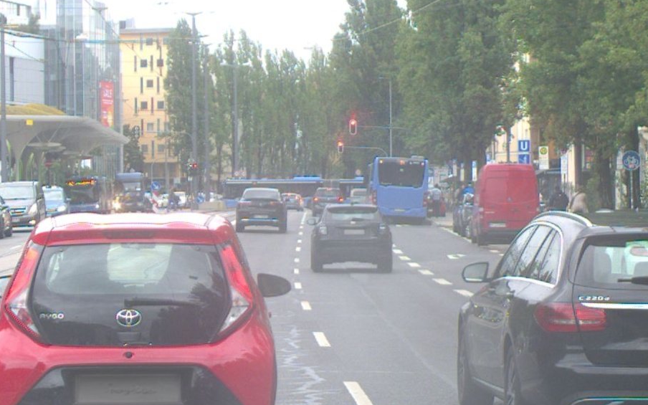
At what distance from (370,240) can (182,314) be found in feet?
133

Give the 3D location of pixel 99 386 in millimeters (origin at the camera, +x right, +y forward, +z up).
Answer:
(-1163, 12662, -942)

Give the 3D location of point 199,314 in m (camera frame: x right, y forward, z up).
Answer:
(-0.65, 12.83, -0.58)

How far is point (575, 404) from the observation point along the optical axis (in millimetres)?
14100

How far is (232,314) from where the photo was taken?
12.8 meters

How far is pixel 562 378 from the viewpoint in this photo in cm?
1410

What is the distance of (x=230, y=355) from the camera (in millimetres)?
12848

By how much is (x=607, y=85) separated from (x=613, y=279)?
6517 centimetres

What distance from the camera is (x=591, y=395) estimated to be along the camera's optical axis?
14.0 metres

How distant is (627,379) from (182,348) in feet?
8.94

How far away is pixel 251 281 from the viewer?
13.0 m

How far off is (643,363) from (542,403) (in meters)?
0.78

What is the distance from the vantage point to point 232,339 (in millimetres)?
12886

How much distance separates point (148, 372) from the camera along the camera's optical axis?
41.9 feet

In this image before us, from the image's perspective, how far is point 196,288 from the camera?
42.3ft

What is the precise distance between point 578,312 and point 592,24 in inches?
2584

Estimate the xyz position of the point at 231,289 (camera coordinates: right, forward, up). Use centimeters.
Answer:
(-49, 1300, -45)
